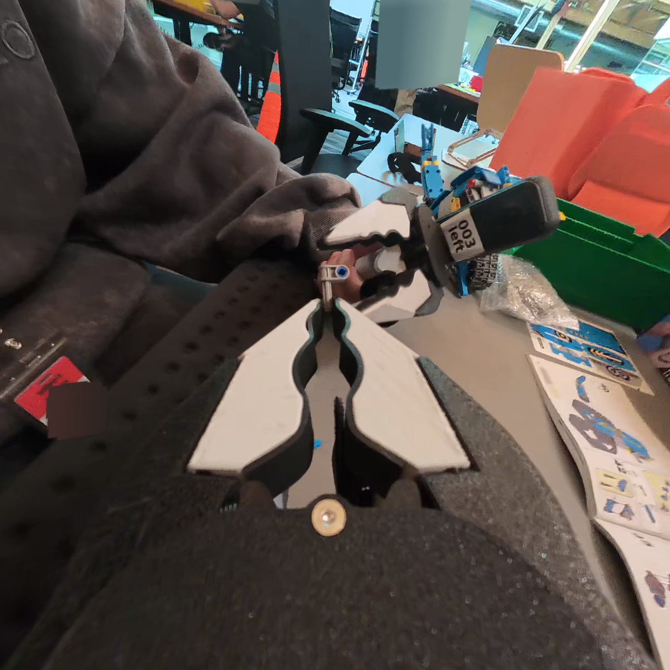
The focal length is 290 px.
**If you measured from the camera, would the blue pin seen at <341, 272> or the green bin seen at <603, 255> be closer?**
It's the blue pin.

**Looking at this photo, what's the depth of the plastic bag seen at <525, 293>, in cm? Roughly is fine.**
About 40 centimetres.

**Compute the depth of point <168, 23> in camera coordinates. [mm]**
It's roughly 2734 millimetres from the lens.

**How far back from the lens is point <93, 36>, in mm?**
240 millimetres from the camera.

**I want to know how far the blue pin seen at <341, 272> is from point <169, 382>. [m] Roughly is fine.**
roughly 0.15 metres

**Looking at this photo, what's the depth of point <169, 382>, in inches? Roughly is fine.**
Roughly 8 inches.

